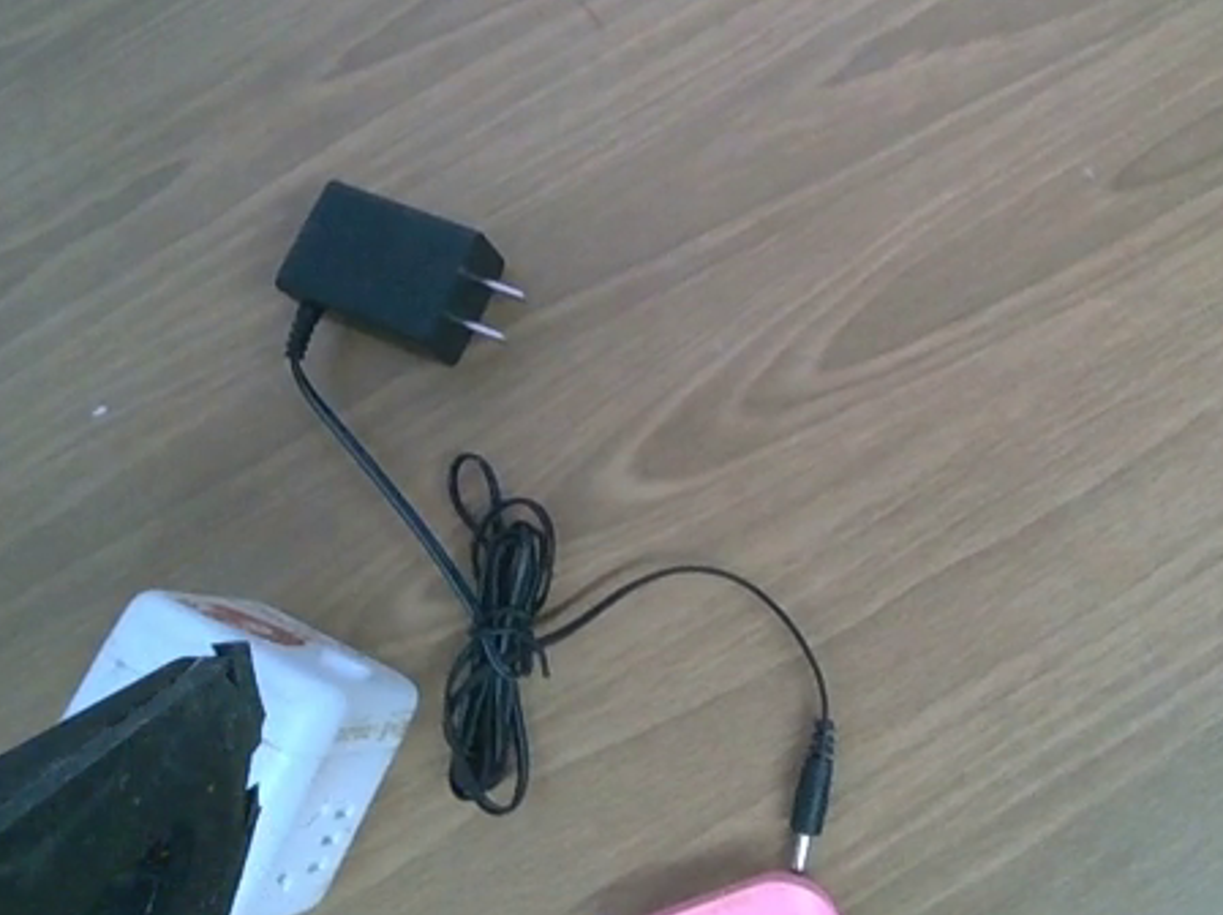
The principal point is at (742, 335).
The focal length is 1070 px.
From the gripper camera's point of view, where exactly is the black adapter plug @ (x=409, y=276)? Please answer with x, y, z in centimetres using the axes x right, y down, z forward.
-8.9, -1.6, 28.5
